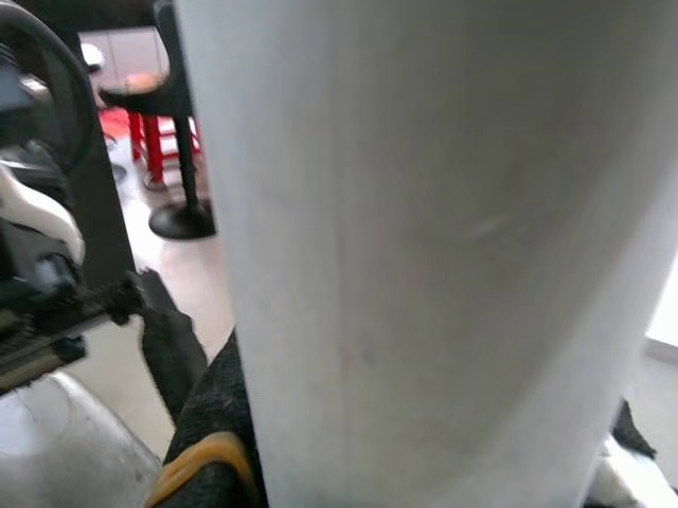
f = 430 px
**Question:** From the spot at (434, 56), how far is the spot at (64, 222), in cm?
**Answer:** ~16.0 cm

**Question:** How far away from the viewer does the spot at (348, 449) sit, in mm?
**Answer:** About 58 mm.

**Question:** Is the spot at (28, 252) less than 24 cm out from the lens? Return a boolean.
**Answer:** true

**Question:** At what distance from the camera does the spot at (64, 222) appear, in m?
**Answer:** Roughly 0.157 m.

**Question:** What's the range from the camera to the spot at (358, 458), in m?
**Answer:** Roughly 0.058 m.

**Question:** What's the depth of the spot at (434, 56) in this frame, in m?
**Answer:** Roughly 0.042 m from the viewpoint.

